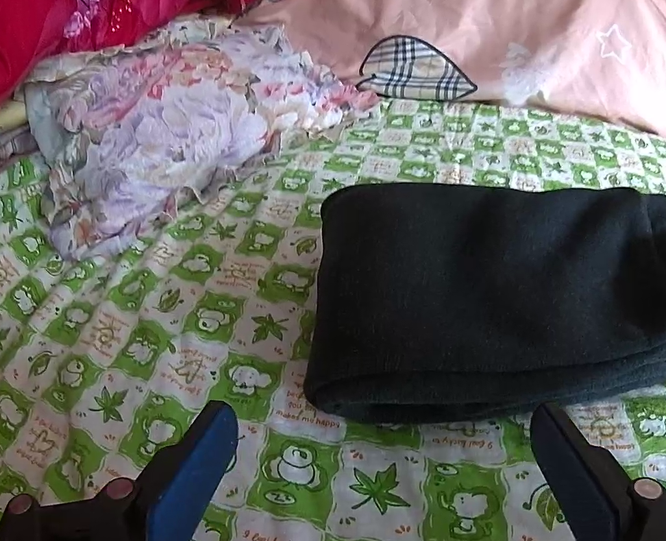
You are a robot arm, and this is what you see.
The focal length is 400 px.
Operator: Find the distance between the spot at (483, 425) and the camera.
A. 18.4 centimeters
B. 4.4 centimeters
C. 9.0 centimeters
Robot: A
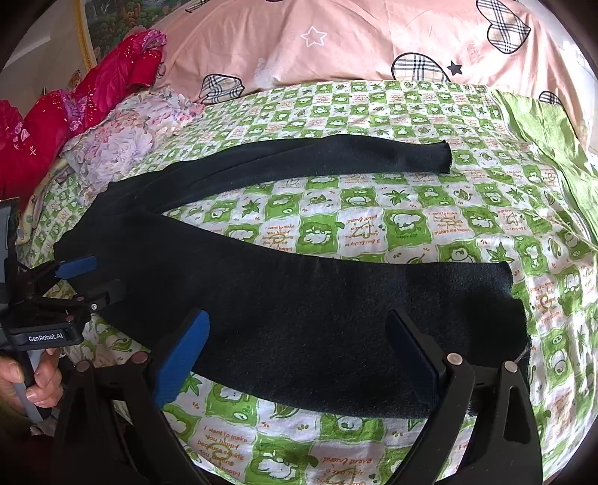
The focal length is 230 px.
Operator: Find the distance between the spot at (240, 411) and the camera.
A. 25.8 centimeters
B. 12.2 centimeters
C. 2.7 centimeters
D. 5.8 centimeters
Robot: B
